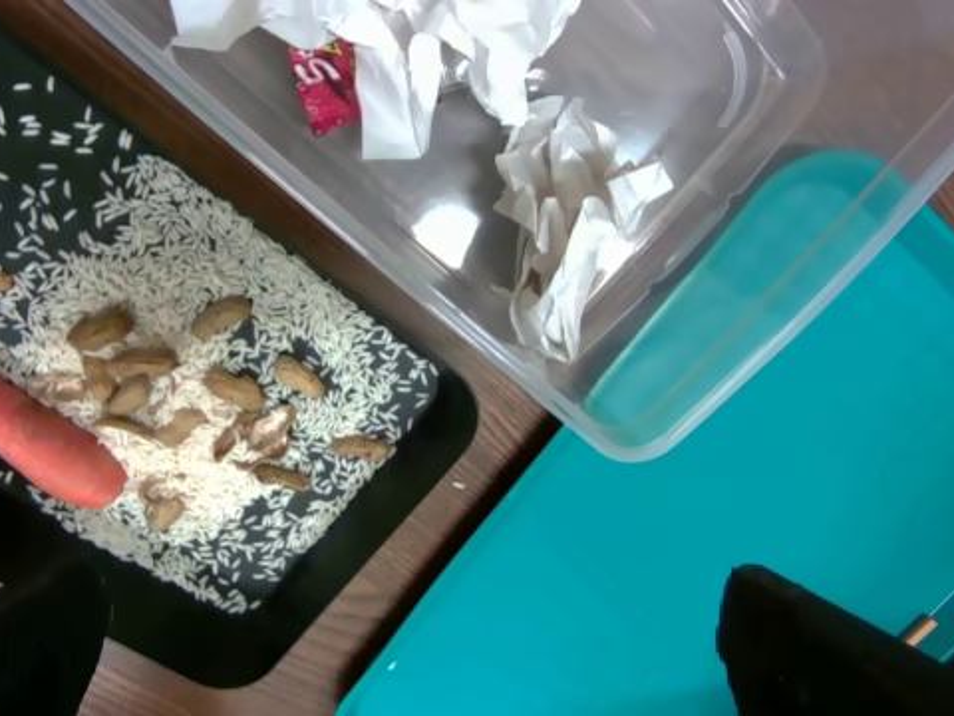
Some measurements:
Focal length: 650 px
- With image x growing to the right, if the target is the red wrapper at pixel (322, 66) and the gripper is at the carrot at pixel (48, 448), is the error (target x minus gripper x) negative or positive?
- positive
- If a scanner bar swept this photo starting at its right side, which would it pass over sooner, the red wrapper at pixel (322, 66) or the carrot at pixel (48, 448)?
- the red wrapper
